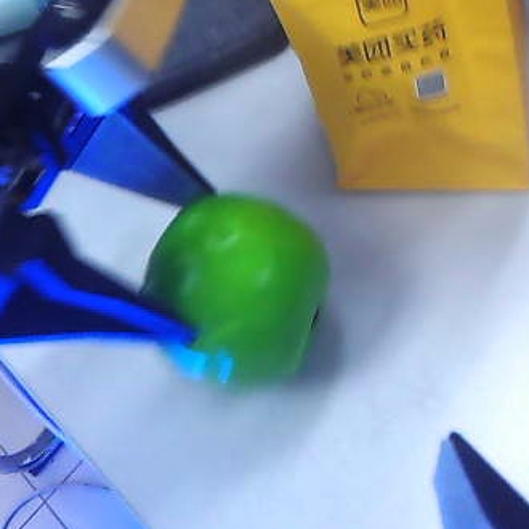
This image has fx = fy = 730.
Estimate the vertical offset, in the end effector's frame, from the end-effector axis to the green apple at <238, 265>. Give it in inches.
3.8 down

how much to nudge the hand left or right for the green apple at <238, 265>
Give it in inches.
0.4 to the right

